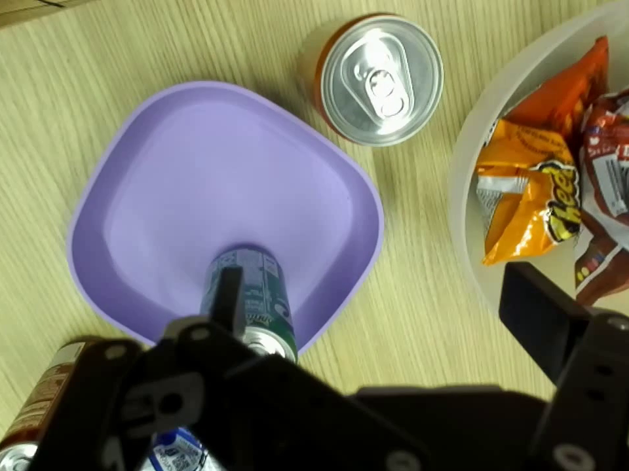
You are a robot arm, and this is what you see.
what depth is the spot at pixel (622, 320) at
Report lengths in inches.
About 4.7 in.
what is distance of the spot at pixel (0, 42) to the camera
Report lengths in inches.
About 10.7 in.
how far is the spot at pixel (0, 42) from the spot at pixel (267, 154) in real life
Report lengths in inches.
About 6.8 in.
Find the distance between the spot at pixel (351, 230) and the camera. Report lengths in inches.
About 13.5 in.
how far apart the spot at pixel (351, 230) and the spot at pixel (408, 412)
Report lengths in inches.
About 10.1 in.
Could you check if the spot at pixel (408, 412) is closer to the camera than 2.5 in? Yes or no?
No.
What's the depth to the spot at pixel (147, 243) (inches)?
About 13.0 in.
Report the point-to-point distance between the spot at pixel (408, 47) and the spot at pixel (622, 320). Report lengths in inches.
About 5.4 in.
